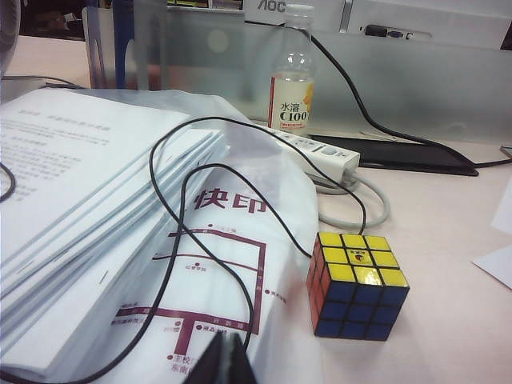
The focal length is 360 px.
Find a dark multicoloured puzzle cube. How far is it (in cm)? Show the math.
Position in the image: (358, 287)
Endpoints: (353, 337), (361, 235)
Size in the image = √((361 − 353)² + (337 − 235)²) = 102 px
True size ≈ 7.8 cm
Distance from the camera = focal length × true size ÷ size in the image = 360 × 7.8 ÷ 102 = 27.5 cm
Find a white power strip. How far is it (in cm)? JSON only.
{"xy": [333, 160], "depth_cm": 45.4}
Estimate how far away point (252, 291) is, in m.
0.276
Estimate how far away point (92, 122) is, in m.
0.381
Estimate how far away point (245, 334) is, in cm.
24.7
